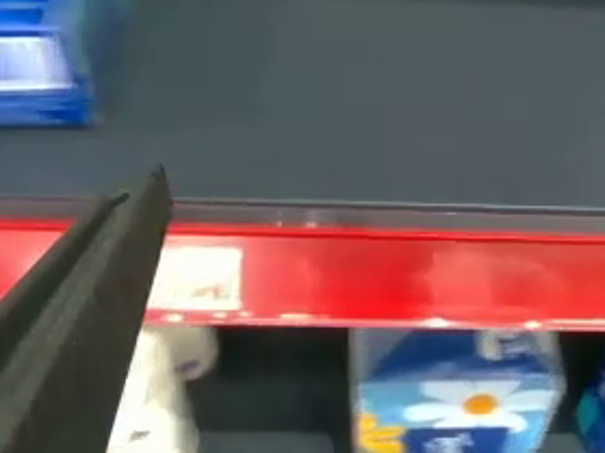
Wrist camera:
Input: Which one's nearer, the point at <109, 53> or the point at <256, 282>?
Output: point at <256, 282>
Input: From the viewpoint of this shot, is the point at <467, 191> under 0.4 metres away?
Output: yes
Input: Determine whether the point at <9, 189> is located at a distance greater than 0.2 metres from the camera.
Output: yes
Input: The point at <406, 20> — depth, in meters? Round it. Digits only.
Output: 0.34
